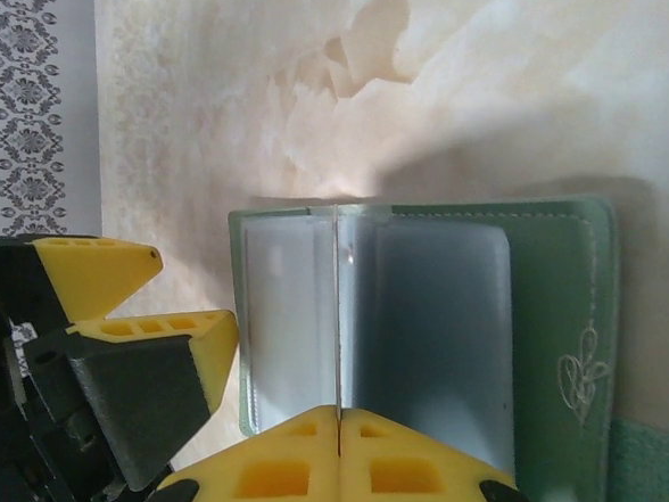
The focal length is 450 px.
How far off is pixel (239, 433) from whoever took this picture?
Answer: about 9.3 in
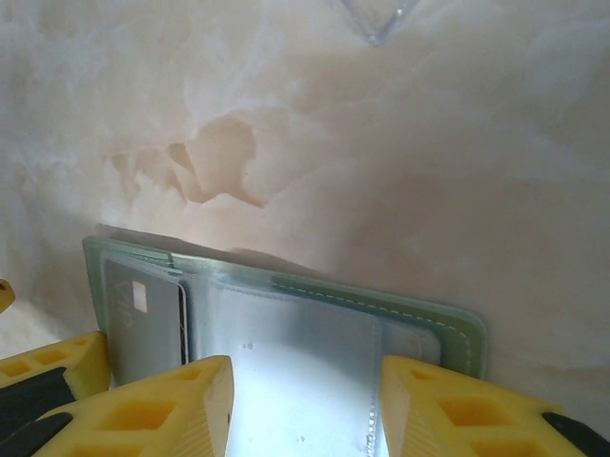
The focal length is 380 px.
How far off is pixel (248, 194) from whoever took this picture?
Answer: about 4.5 in
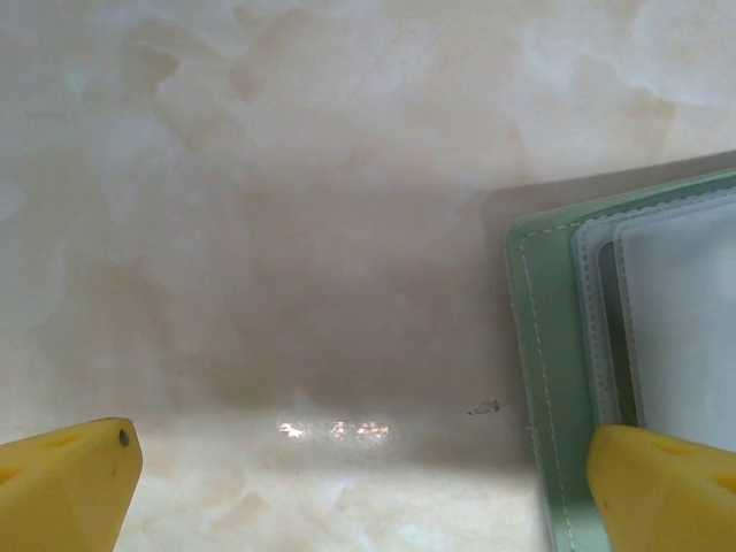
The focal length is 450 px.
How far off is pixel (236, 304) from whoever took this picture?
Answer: about 4.3 in
